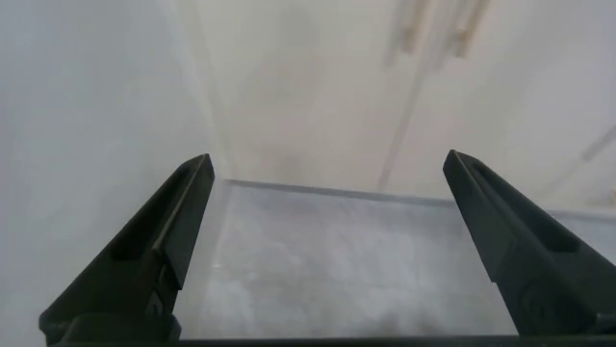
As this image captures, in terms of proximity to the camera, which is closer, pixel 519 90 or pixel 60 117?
pixel 60 117

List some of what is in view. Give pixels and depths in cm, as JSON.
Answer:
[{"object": "grey floor", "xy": [327, 270], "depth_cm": 84.9}]

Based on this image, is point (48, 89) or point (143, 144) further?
point (143, 144)

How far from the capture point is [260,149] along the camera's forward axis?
0.742m

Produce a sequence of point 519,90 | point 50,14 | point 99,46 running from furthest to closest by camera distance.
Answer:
point 519,90, point 99,46, point 50,14

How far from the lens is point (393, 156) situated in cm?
70.9

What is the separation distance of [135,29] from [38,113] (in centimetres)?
19.5

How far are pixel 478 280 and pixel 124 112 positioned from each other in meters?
0.921

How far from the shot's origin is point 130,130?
44.3 centimetres

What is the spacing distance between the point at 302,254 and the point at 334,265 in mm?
93

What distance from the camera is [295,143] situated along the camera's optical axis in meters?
0.709

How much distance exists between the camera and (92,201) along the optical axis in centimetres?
38.6

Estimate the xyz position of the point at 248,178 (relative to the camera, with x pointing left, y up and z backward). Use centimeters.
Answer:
(15.4, 0.4, -84.1)

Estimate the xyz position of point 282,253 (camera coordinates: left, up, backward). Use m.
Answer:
(0.064, -0.207, -0.870)

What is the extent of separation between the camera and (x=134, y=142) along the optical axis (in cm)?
45.6

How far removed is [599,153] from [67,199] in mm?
930

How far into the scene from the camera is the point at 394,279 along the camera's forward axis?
0.839 m

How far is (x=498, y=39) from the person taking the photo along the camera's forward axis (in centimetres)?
46.2
